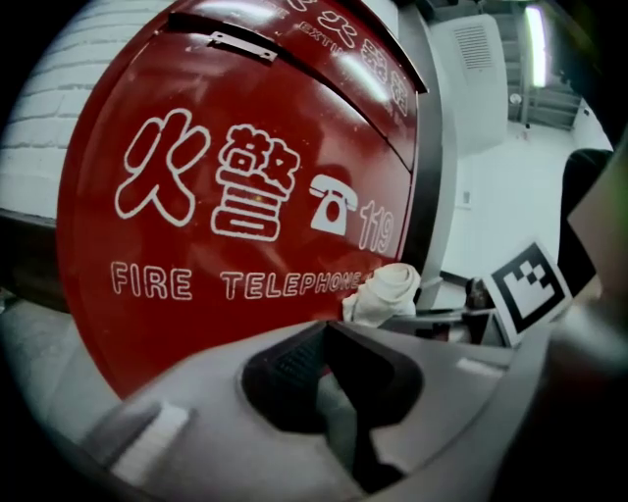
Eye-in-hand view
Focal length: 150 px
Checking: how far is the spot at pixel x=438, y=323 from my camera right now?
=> about 10.5 cm
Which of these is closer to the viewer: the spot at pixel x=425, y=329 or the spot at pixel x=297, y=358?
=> the spot at pixel x=297, y=358
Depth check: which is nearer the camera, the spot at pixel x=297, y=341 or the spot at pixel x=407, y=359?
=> the spot at pixel x=407, y=359
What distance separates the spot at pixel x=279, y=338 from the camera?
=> about 7.7 cm
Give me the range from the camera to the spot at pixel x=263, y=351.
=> about 6.3 cm
